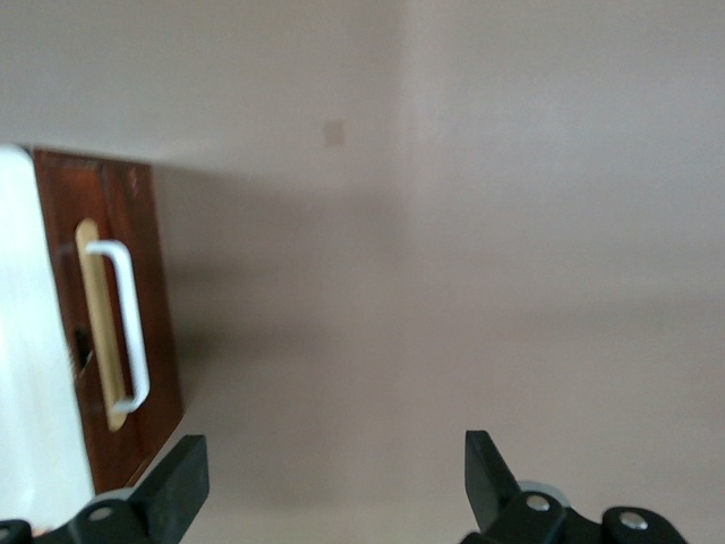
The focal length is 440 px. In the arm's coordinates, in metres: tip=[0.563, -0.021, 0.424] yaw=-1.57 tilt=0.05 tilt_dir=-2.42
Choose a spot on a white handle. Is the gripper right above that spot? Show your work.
White handle: at (114, 249)
Going straight down, the gripper lands at: (344, 253)
Error right in the image ≈ -0.212 m
Error up in the image ≈ 0.031 m
Image right, in the arm's axes = (cos(yaw), sin(yaw)) = (cos(-1.57), sin(-1.57)) = (0.001, -1.000)
Image up, in the arm's axes = (-sin(yaw), cos(yaw)) = (1.000, 0.001)
Move = error right · image right + error up · image up = -0.212 · (0.001, -1.000) + 0.031 · (1.000, 0.001) = (0.031, 0.212) m
Target = tip + move = (0.563, -0.021) + (0.031, 0.212) = (0.594, 0.191) m
Distance to move = √(0.031² + 0.212²) = 0.214 m
Lined up (within 0.02 m)? 0.214 ≥ 0.02, so no
